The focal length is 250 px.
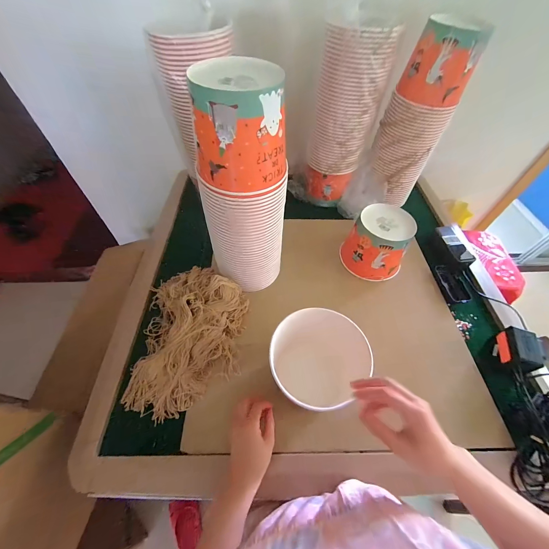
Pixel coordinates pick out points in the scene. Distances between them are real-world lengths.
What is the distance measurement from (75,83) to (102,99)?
10.4 centimetres

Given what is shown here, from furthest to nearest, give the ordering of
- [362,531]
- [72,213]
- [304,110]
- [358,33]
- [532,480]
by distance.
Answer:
[72,213], [304,110], [358,33], [532,480], [362,531]

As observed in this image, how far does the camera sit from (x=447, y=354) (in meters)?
0.550

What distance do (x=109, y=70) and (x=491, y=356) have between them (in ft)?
4.921

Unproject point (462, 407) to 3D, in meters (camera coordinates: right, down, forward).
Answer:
(0.377, 0.266, 0.497)

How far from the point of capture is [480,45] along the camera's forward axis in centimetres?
51.8

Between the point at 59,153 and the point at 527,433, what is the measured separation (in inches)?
59.24

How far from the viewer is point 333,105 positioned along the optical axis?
23.57 inches

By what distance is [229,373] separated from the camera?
50.2 cm

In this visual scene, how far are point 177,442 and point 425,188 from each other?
100.3 centimetres

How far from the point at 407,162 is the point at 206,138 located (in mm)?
599

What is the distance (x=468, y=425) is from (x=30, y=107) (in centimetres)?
145.9

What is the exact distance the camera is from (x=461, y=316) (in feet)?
1.961

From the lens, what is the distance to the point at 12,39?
2.278 feet

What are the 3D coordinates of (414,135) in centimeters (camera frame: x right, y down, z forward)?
(35.9, -35.6, 63.6)

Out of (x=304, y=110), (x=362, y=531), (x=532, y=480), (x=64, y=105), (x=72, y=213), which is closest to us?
(x=362, y=531)

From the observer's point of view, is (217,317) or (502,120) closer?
(217,317)

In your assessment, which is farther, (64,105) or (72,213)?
(72,213)

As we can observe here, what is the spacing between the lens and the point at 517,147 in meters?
1.060

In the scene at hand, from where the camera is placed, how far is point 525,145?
1034 mm

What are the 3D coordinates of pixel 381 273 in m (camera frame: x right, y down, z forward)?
(0.268, -0.004, 0.623)

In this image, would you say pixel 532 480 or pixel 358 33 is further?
pixel 358 33

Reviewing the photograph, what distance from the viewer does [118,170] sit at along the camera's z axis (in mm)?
1083
